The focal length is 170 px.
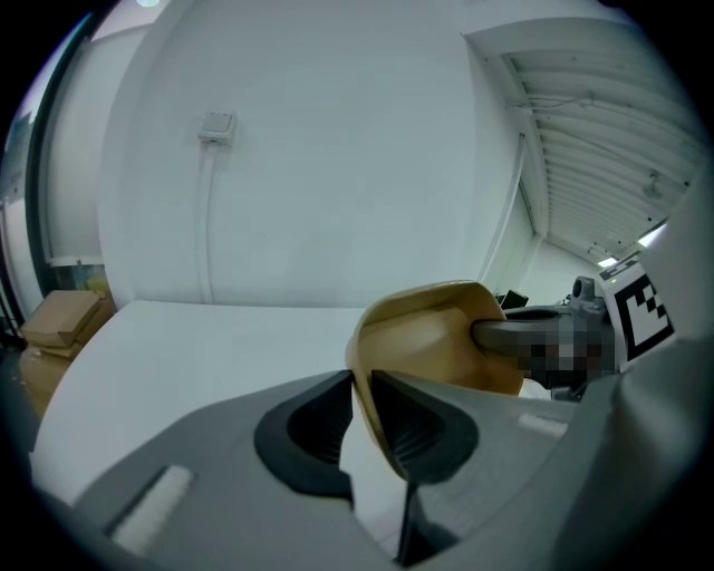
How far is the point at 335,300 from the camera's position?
0.669m

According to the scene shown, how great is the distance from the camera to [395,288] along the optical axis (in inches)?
32.27

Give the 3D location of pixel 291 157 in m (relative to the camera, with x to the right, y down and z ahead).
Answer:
(-0.183, -0.361, 0.377)

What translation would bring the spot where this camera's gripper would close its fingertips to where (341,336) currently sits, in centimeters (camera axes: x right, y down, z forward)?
(-5.4, 8.2, 35.0)

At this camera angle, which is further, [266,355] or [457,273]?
[457,273]

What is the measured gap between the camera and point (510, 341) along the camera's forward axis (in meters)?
0.118

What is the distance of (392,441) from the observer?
8.4cm

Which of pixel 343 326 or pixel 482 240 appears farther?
pixel 482 240

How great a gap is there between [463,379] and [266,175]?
1.911 feet

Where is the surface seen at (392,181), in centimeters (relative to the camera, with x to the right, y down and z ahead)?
(12.5, -39.7, 55.4)

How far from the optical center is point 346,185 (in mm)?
489

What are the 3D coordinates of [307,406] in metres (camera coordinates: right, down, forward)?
(-0.022, 0.051, 0.062)

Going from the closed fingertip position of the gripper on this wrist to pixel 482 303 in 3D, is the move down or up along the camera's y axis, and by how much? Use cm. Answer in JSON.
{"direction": "up", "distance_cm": 3.7}

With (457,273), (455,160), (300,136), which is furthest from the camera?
(457,273)

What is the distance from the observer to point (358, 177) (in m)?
0.494

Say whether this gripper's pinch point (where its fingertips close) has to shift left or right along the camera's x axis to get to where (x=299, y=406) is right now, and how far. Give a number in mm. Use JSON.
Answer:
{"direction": "left", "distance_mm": 32}

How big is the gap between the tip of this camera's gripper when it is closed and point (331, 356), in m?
0.305

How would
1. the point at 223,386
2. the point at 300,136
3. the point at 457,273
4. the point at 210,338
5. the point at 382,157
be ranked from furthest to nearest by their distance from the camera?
the point at 457,273
the point at 382,157
the point at 300,136
the point at 210,338
the point at 223,386

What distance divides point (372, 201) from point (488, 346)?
56.0cm

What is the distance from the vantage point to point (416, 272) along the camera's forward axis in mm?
853

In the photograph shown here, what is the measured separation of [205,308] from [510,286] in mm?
4762

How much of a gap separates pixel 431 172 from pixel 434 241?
1.121 ft

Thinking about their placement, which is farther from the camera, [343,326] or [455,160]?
[455,160]

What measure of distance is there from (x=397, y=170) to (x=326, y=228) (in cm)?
34.9

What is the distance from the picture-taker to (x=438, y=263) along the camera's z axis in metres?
0.928

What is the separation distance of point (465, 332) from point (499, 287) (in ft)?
11.345

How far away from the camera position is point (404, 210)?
25.18 inches
